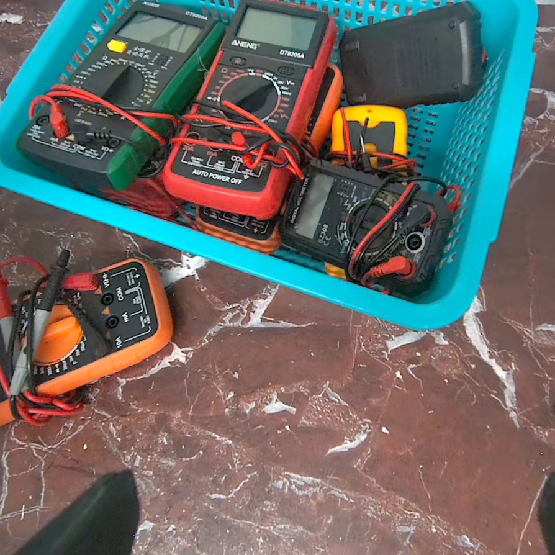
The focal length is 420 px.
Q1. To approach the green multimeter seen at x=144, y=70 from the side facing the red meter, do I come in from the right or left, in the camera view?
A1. right

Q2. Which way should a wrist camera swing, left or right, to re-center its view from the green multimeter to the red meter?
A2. right

